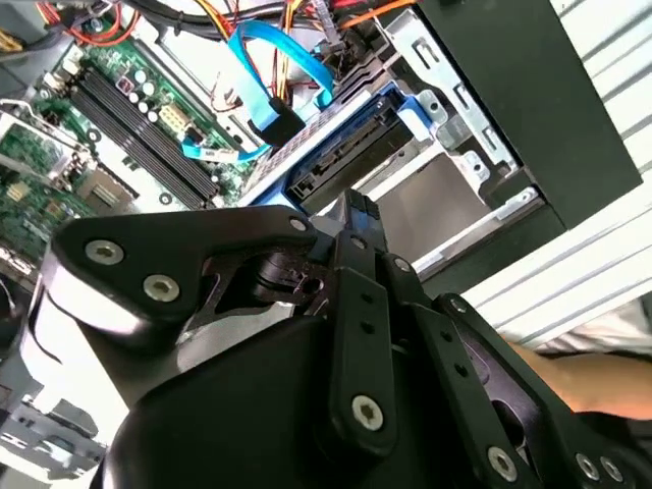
what is the distance from camera to the spot at [139, 102] minus the distance to the spot at [391, 406]
(Unit: millimeters) Return JSON.
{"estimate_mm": 239}
Can you tell how much farther the camera is from the spot at [592, 151] than from the spot at [218, 226]? (Unit: millimeters) Return JSON.
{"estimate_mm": 69}
how far away is the spot at [334, 222] from the camera in this shot
(Unit: millimeters) Return JSON.
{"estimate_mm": 140}
